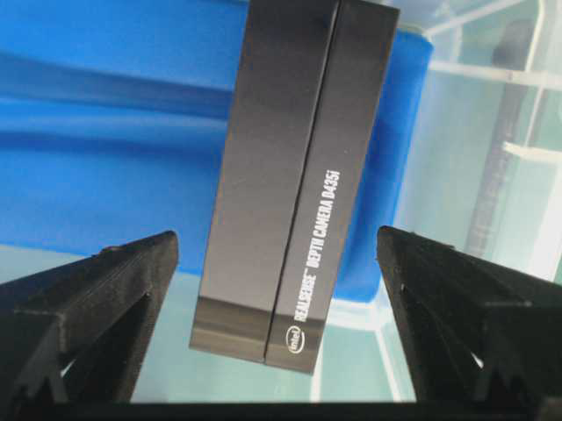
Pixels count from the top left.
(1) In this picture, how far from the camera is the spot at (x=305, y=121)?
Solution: 20.5 centimetres
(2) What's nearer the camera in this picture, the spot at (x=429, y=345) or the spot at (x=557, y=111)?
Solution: the spot at (x=429, y=345)
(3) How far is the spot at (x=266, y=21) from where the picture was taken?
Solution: 19.9 centimetres
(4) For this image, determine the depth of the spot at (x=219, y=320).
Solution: 22.6 centimetres
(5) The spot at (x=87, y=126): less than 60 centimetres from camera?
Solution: yes
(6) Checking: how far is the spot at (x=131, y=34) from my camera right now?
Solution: 29.0 centimetres
